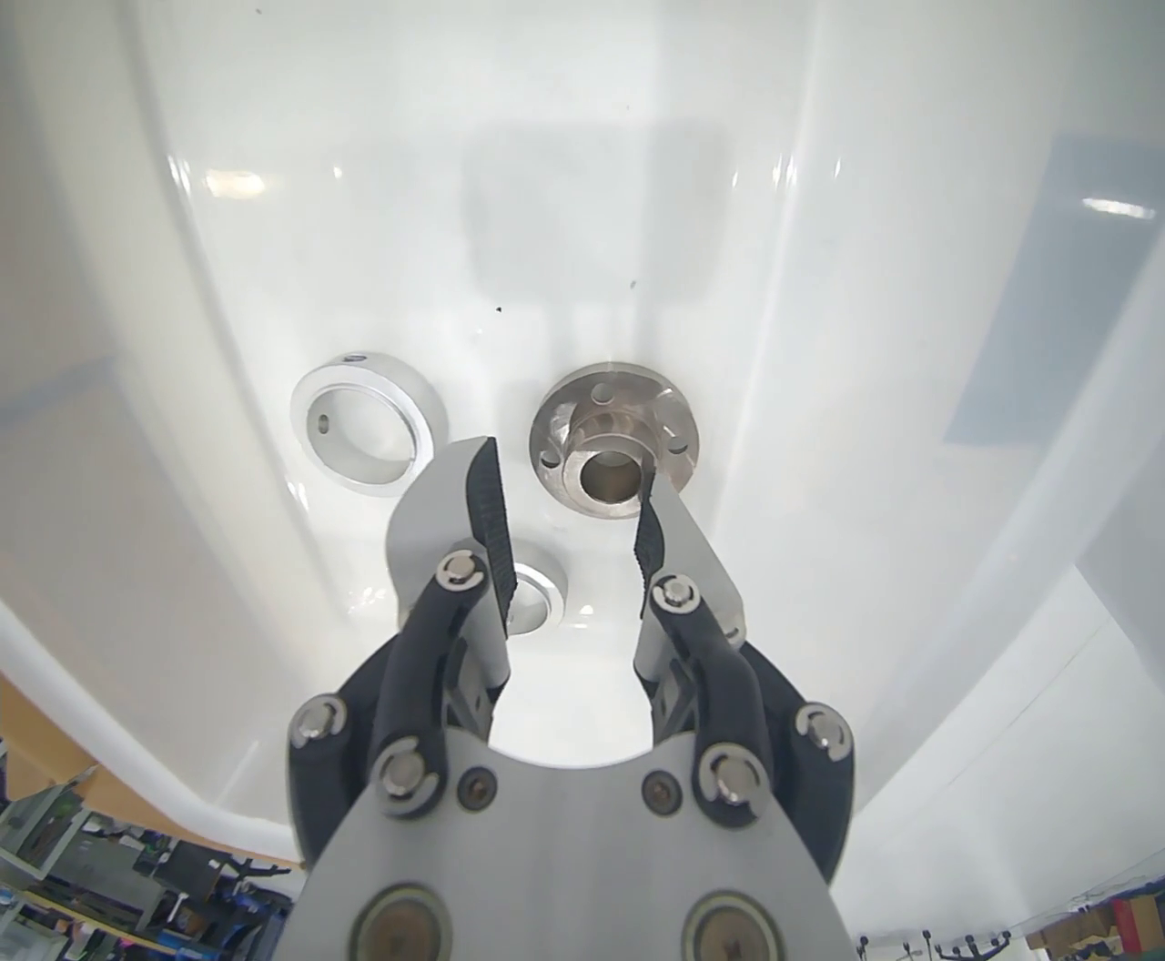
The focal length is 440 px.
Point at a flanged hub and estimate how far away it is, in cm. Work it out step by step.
Location: (613, 449)
Endpoints: (540, 480), (684, 399)
Span in pixels = √((684 - 540)² + (480 - 399)²) = 165 px
Physical span ≈ 5.4 cm
Distance = focal length × physical span / span in pixels = 440 × 5.4 / 165 = 14.4 cm
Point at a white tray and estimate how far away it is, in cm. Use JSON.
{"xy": [584, 208], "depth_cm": 11.5}
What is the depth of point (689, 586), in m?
0.092
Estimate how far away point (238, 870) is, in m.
2.781
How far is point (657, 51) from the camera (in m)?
0.095
